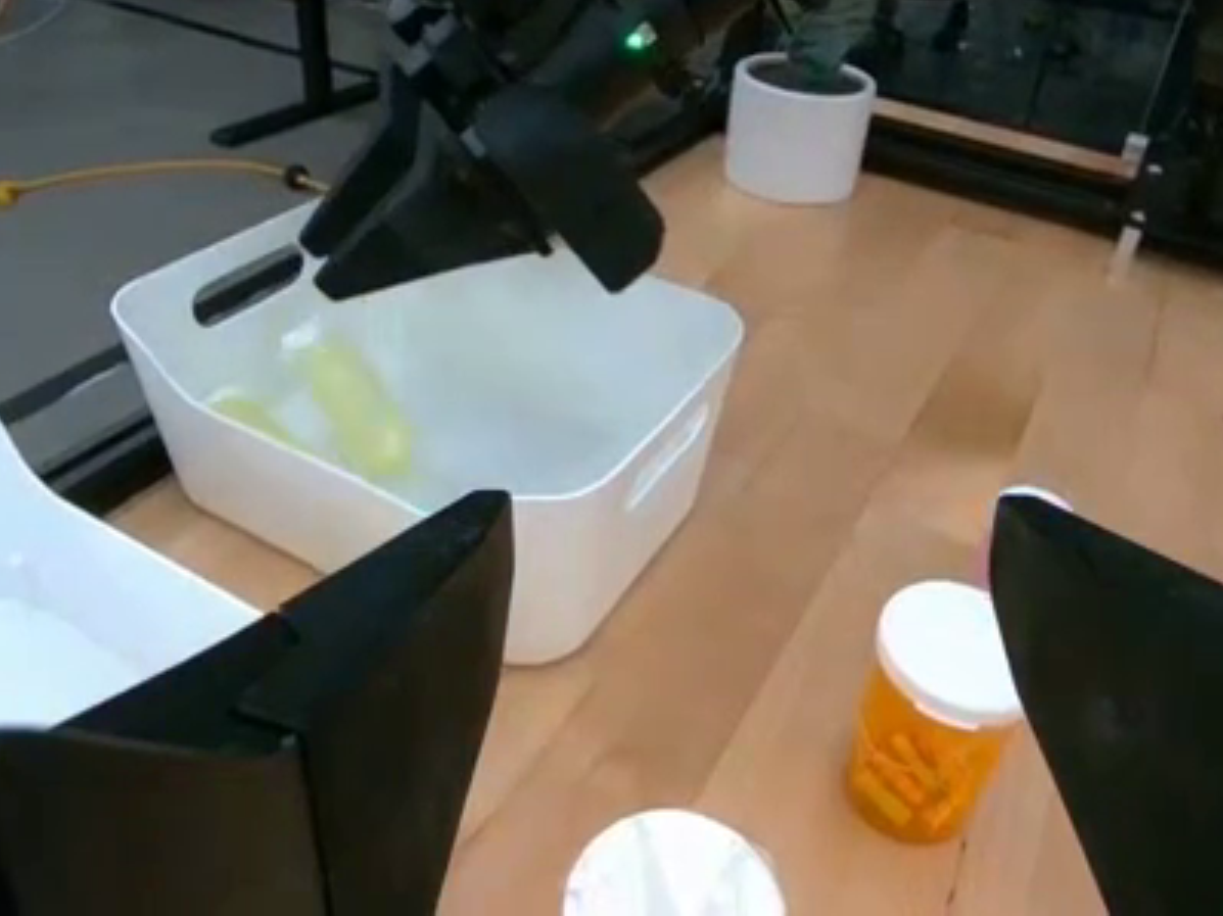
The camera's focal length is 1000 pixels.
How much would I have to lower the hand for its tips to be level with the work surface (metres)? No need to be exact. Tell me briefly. The drop is 0.19 meters.
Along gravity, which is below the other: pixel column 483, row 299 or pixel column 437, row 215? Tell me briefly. Pixel column 483, row 299 is lower.
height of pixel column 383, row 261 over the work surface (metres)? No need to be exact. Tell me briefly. It's 0.10 meters up.
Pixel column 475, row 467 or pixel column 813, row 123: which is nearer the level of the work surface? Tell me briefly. Pixel column 475, row 467 is lower.
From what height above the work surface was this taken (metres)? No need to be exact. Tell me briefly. The camera is at 0.26 meters.
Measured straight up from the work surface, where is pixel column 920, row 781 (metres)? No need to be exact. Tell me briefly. Its height is 0.03 meters.
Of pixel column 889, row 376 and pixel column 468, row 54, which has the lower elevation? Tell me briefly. It's pixel column 889, row 376.
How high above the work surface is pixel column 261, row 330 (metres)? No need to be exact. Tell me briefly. Its height is 0.04 meters.
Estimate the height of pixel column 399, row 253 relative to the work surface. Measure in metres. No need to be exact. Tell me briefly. It's 0.10 meters up.
